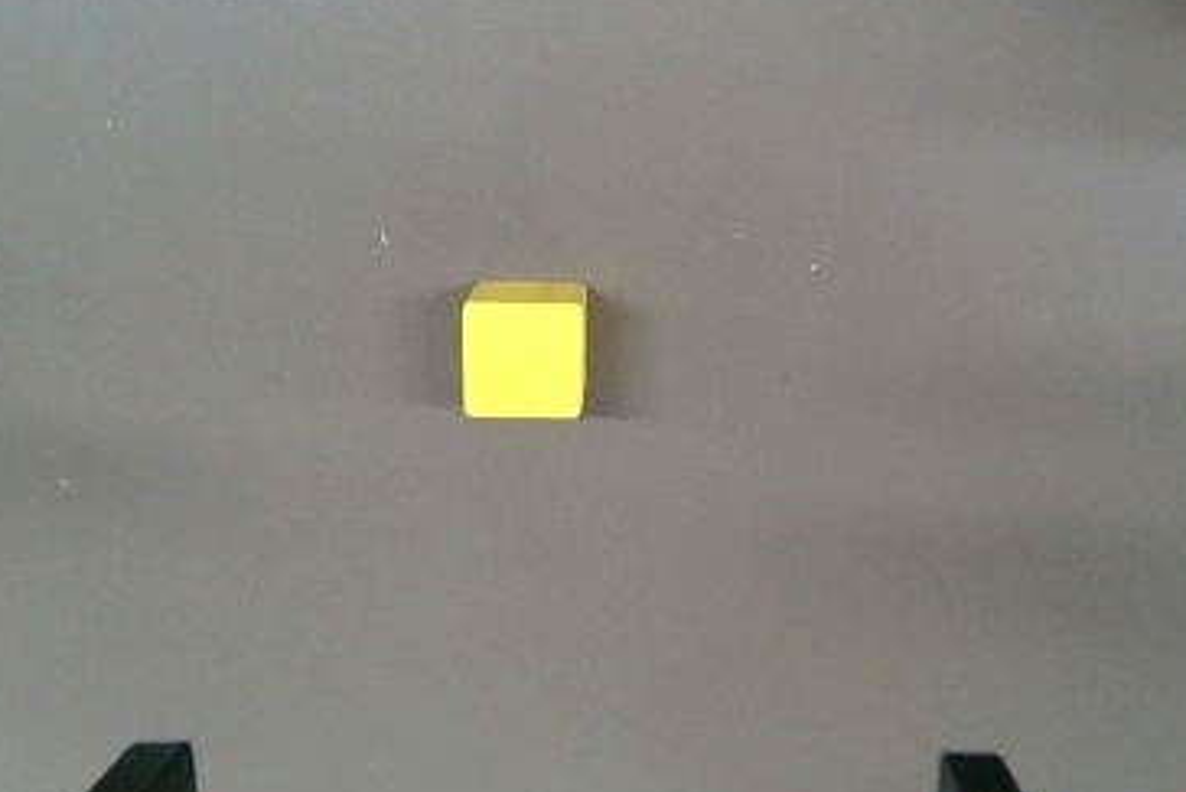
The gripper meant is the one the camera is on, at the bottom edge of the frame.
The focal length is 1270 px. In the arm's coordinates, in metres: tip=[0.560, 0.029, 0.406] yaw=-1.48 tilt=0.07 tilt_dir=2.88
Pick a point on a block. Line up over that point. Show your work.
Block: pixel (519, 327)
Where the gripper would land: (652, 289)
Gap right in the image ~ -0.054 m
Gap up in the image ~ -0.006 m
Image right, in the arm's axes = (cos(yaw), sin(yaw)) = (cos(-1.48), sin(-1.48)) = (0.091, -0.996)
Image up, in the arm's axes = (-sin(yaw), cos(yaw)) = (0.996, 0.091)
Move = gap right * image right + gap up * image up = -0.054 * (0.091, -0.996) + (-0.006) * (0.996, 0.091) = (-0.011, 0.053) m
New position = tip + move = (0.560, 0.029) + (-0.011, 0.053) = (0.549, 0.082) m
Distance to move = sqrt((-0.011)**2 + 0.053**2) = 0.054 m
Lined up already (within 0.02 m)? 0.054 >= 0.02, so no
